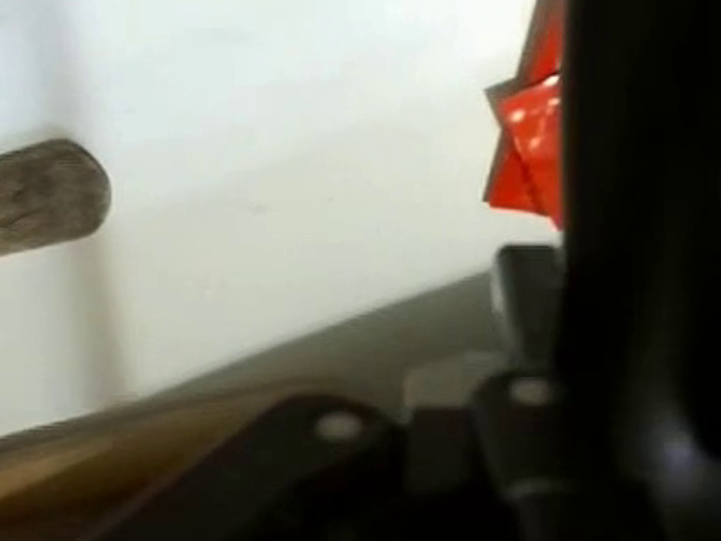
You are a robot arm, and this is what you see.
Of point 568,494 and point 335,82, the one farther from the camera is point 335,82.
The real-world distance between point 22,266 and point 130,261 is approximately 3 cm.
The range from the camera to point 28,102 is 37 cm.
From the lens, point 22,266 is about 39 cm away.
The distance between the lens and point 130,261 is 39 cm.
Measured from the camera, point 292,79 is 37 cm away.
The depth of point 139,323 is 40 cm.
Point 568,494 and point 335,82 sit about 28 cm from each other.
